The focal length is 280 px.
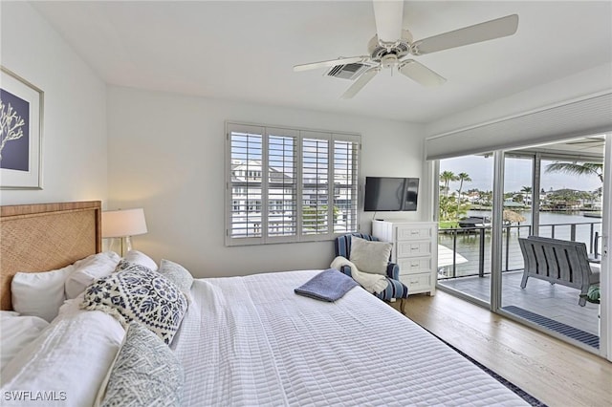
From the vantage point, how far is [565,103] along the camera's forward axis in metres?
2.63

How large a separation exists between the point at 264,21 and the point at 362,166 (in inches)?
102

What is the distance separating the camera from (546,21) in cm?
179

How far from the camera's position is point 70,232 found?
195 cm

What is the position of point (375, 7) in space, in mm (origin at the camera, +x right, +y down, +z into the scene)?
(324, -920, 1331)

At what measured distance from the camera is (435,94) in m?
3.10

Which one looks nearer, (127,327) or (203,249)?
(127,327)

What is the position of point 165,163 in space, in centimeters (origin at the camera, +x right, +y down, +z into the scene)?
(-155, -44, 316)

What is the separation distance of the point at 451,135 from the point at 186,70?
335 cm

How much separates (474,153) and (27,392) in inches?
165

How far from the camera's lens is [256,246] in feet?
11.6

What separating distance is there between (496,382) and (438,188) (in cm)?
351

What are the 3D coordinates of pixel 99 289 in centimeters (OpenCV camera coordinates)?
(-101, 42, 139)

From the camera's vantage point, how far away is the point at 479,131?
11.5ft

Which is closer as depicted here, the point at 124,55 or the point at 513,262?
the point at 124,55

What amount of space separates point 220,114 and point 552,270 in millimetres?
4005

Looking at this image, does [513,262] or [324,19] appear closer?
[324,19]

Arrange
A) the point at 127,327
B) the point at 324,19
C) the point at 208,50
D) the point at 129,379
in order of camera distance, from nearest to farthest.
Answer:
the point at 129,379 < the point at 127,327 < the point at 324,19 < the point at 208,50

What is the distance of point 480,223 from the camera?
12.2 ft

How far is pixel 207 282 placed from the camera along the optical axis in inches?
94.8

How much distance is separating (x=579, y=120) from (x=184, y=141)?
12.7ft

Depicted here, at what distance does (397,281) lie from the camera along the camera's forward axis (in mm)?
3230

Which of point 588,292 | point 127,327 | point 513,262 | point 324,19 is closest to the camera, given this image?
point 127,327
